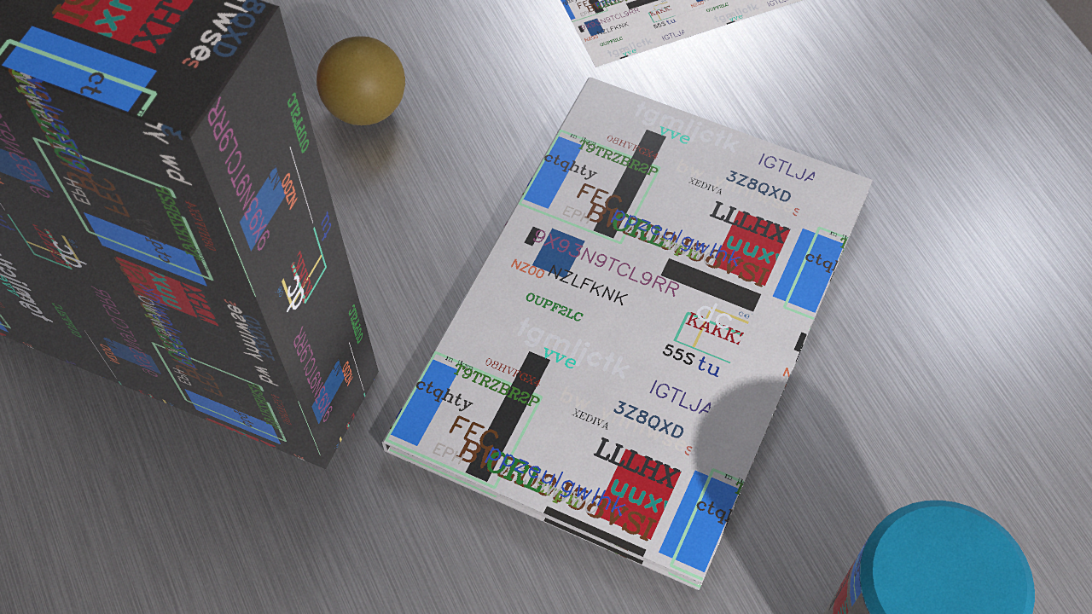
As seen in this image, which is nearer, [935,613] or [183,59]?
[183,59]

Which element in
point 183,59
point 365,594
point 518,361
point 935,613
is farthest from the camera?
point 518,361

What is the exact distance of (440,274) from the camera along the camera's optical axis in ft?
2.39

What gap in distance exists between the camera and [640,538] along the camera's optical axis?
645mm

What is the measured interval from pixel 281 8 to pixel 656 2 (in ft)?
0.73

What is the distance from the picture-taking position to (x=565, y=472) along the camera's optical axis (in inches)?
26.05

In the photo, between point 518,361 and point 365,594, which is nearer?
point 365,594

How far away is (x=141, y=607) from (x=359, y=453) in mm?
124

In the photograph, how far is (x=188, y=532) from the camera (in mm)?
662

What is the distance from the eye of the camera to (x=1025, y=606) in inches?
20.35

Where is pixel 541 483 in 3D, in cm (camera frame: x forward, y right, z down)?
(65.9, -0.2, 8.4)

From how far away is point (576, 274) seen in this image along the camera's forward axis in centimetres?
71.4

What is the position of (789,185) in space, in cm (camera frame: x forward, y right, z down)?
(73.8, 13.1, -6.5)

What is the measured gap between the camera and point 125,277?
22.15 inches

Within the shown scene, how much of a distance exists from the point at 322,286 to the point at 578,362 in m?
0.16

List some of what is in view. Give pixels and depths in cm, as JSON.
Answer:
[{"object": "ball", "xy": [360, 80], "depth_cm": 73.6}]

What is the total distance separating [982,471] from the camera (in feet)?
2.21

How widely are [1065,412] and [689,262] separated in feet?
0.66
